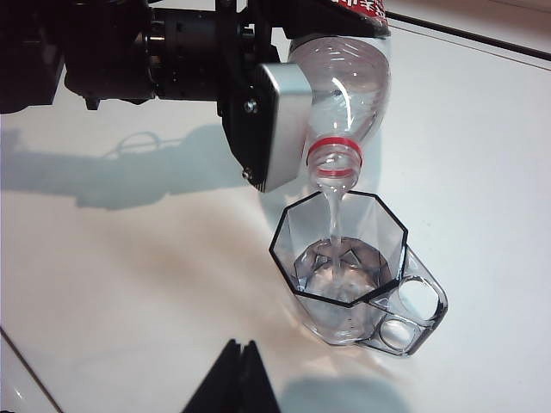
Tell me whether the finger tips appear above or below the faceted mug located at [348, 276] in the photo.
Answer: The finger tips appear below the faceted mug located at [348, 276] in the photo.
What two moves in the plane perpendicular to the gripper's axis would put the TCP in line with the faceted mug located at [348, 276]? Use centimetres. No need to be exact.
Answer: Move the gripper 6cm right and 14cm down.
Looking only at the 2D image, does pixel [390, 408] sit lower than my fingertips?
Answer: Yes.
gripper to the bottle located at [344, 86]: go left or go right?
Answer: Should be right.
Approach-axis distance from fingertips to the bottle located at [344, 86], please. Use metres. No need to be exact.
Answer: Approximately 0.15m.
